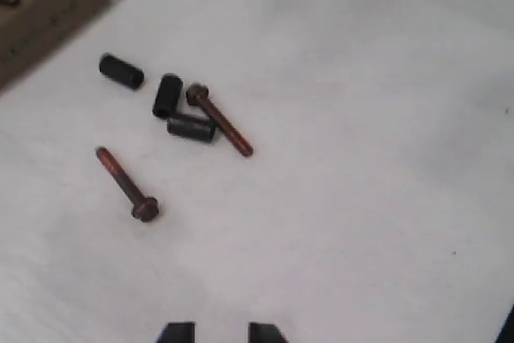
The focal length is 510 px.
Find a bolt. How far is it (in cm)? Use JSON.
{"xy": [198, 92], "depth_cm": 39.4}
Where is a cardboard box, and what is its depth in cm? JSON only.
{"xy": [16, 36], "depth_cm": 39.4}
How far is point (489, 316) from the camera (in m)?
0.323
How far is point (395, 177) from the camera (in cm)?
36.8
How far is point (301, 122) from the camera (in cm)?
39.3
